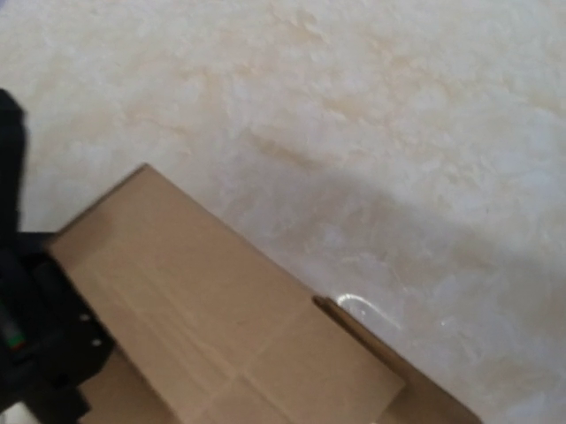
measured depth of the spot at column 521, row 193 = 27 cm
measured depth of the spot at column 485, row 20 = 33 cm
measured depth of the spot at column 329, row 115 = 32 cm
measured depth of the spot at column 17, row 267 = 18 cm
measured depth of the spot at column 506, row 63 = 31 cm
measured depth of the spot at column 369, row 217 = 29 cm
